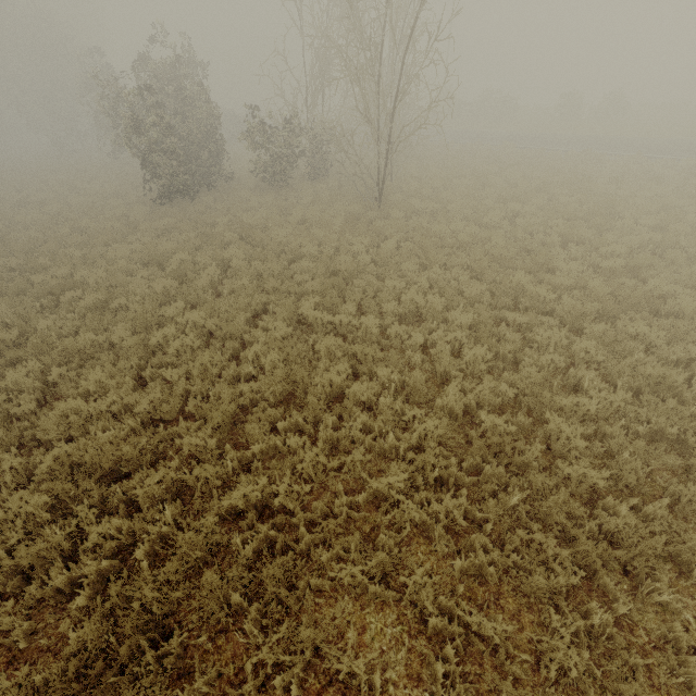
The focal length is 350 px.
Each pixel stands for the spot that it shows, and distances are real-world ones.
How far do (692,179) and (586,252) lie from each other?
35.5ft

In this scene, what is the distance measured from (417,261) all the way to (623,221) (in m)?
7.47

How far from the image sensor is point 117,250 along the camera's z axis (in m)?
12.0

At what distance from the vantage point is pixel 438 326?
8.32 meters

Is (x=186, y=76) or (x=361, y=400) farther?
(x=186, y=76)

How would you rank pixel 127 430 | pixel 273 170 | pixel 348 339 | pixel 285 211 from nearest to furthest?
pixel 127 430 → pixel 348 339 → pixel 285 211 → pixel 273 170

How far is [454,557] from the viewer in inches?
170

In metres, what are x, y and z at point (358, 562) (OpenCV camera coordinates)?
(0.11, 2.36, 3.82)

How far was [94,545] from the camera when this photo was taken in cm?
468

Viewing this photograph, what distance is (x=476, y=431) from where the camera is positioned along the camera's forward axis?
18.3ft

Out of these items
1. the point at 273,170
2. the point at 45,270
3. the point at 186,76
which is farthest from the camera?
the point at 186,76

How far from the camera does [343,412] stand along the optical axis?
6117 millimetres

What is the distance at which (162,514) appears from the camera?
14.9 feet

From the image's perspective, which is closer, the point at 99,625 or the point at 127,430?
the point at 99,625

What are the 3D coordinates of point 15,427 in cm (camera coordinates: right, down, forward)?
(-549, 132, 575)

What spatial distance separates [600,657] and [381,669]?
2217mm

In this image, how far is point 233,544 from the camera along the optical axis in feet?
15.0

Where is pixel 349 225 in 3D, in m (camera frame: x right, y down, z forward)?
(0.06, -4.59, 13.05)

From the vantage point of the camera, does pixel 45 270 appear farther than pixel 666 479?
Yes
